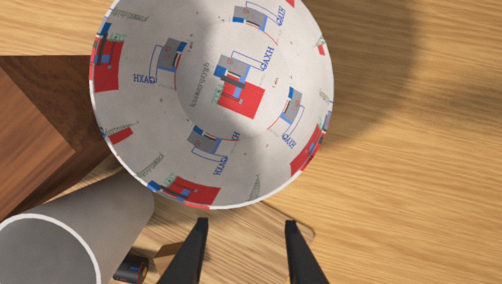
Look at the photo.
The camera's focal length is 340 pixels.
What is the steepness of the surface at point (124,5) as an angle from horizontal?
89°
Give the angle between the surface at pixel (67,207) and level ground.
84°
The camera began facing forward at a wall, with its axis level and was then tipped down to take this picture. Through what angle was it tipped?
73°
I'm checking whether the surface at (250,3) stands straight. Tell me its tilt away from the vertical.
31°
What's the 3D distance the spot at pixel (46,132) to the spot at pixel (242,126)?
15 cm
